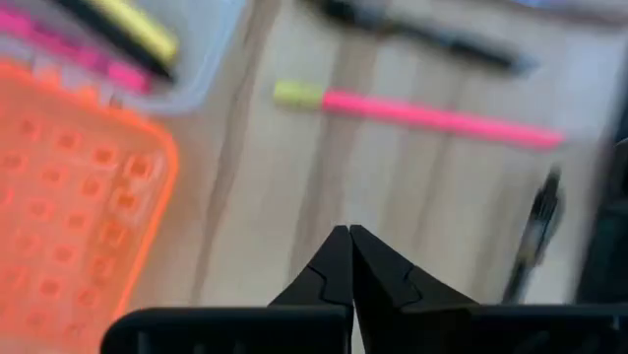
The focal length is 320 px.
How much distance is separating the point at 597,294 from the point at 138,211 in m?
0.26

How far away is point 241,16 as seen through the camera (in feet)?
0.48

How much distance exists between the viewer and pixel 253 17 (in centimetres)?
14.7

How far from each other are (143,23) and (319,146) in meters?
0.09

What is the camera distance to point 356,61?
0.16 meters

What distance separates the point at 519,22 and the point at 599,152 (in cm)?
9.0

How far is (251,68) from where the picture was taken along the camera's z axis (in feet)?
0.49

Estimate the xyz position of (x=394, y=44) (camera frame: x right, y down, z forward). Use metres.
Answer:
(0.040, -0.066, 0.159)

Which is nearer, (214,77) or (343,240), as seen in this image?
(343,240)

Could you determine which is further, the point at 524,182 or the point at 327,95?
the point at 524,182

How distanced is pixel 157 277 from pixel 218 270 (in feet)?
0.09

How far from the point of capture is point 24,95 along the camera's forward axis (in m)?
0.13

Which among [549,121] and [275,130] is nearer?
[275,130]

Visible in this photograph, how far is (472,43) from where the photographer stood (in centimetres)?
16.1

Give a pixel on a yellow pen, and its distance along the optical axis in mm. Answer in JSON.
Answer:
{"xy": [137, 23], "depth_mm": 132}

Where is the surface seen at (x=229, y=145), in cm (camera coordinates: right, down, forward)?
(-4.0, -1.5, 15.1)

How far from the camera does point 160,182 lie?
146 millimetres

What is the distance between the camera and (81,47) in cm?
12.8
